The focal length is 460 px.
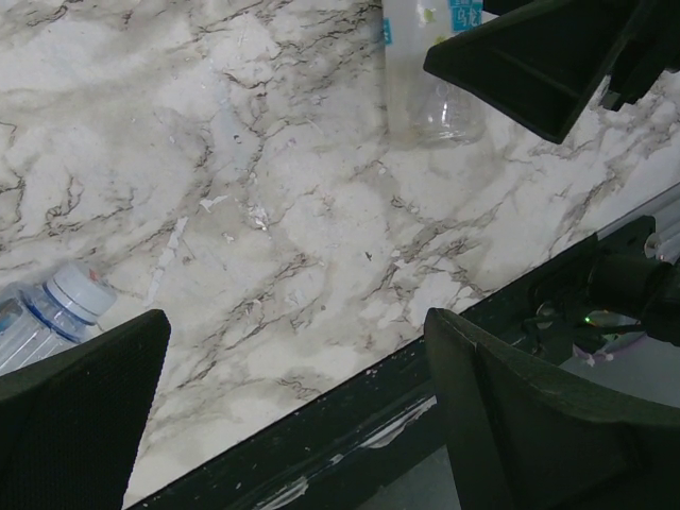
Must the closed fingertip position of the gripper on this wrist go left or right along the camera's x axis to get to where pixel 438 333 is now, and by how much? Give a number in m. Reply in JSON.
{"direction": "right", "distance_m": 0.043}

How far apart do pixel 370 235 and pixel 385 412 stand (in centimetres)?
16.2

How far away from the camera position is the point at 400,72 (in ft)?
1.025

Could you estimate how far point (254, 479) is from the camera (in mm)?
354

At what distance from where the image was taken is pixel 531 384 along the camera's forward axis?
0.085 metres

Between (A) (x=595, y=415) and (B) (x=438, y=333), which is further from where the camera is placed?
(B) (x=438, y=333)

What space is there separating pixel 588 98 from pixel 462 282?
0.233 metres

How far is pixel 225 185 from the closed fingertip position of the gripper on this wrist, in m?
0.169

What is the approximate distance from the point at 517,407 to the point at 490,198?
1.148 ft

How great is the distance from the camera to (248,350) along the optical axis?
1.070 feet

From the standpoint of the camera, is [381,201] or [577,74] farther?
[381,201]

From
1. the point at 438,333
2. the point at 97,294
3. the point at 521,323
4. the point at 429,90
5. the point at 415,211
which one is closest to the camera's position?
the point at 438,333

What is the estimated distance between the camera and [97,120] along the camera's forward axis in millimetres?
248

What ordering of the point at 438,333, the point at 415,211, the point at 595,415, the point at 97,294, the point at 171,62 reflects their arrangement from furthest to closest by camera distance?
the point at 415,211, the point at 171,62, the point at 97,294, the point at 438,333, the point at 595,415

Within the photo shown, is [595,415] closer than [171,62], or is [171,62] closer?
[595,415]

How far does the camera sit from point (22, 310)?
0.706ft

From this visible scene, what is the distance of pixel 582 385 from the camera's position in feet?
0.284

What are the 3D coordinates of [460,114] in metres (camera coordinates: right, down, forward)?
(0.082, -0.096, 0.318)

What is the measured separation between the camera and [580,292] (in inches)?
19.30

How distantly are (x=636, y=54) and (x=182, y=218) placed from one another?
255mm

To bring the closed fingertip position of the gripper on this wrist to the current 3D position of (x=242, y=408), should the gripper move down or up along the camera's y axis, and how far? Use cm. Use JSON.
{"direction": "down", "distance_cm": 9.3}

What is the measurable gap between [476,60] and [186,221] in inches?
7.38

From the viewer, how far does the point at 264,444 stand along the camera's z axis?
35.1 cm

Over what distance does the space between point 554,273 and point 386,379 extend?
0.697 ft

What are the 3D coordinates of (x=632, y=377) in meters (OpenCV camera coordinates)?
(0.378, 0.159, 0.607)

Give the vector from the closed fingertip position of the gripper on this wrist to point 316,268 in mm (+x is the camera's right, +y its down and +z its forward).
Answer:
(-3, -11, 191)

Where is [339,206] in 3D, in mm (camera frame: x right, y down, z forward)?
(-1, -35, 338)
